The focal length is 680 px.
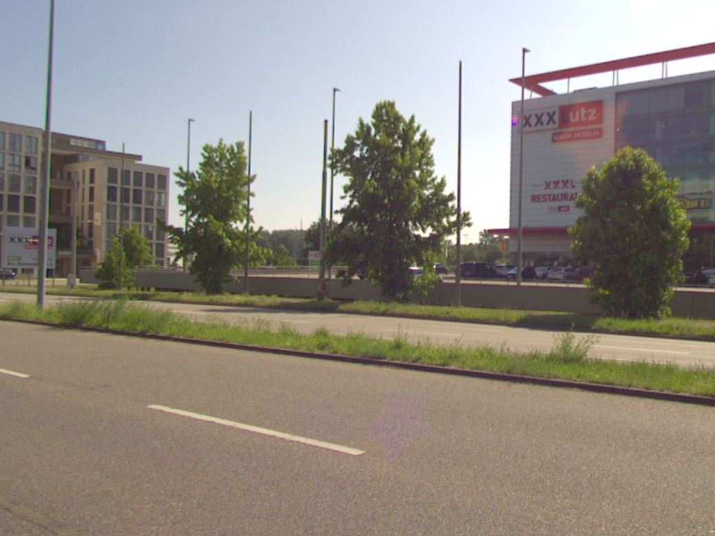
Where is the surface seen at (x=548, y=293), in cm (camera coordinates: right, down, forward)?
(1012, 129, 3533)

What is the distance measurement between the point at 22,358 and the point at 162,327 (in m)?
3.06

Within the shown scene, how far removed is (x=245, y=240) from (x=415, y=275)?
50.1ft

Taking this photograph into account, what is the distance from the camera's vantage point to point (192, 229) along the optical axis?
47.6 m

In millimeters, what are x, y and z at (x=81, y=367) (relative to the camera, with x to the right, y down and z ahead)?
(-4001, 1402, 10467)

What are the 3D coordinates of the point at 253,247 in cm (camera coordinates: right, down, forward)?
(-666, -132, 4528)

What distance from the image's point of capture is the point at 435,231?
3469cm

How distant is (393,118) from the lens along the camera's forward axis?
117 feet

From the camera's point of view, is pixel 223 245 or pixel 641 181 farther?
pixel 223 245

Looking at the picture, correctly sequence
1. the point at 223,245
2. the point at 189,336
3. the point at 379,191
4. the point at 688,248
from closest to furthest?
the point at 189,336 → the point at 688,248 → the point at 379,191 → the point at 223,245

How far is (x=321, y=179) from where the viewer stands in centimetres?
3766

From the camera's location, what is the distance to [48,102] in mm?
20297

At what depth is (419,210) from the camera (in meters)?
35.7

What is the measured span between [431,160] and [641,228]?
44.6ft

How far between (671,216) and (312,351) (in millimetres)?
20302

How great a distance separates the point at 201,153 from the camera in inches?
1862

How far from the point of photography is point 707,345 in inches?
670

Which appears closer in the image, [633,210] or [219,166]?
[633,210]

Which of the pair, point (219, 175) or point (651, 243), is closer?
point (651, 243)

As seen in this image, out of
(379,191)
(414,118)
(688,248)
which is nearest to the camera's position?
(688,248)

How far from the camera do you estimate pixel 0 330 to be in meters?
16.7

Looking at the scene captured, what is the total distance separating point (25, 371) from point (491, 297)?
30.2 meters

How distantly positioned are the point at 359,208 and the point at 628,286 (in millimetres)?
13799
